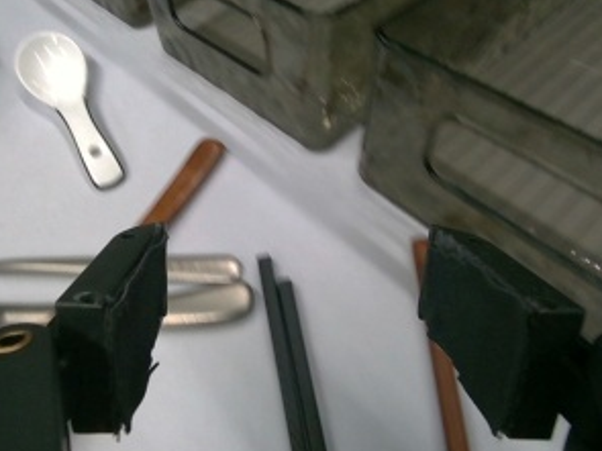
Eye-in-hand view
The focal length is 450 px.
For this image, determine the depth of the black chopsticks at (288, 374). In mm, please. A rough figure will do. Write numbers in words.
one hundred sixty-five millimetres
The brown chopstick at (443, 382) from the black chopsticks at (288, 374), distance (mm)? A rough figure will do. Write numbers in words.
fifty-five millimetres
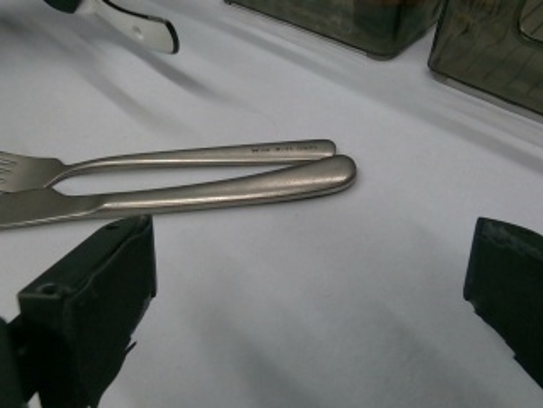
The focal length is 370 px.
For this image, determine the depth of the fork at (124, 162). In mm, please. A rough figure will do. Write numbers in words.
one hundred seventy-two millimetres
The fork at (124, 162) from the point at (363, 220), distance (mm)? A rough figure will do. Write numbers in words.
one hundred eleven millimetres
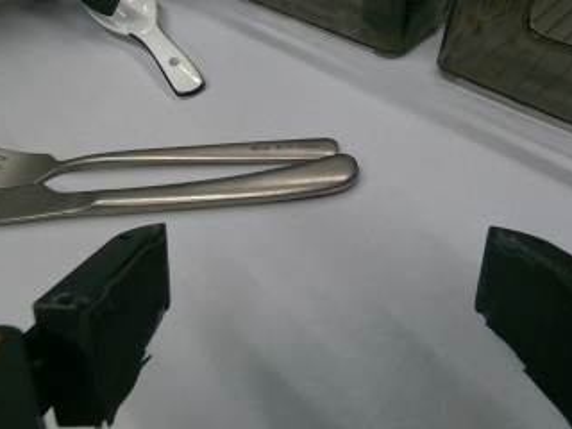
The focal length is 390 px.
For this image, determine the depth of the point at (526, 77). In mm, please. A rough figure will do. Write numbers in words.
one hundred sixty-six millimetres
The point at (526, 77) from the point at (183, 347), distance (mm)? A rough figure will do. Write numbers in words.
one hundred seventy-five millimetres
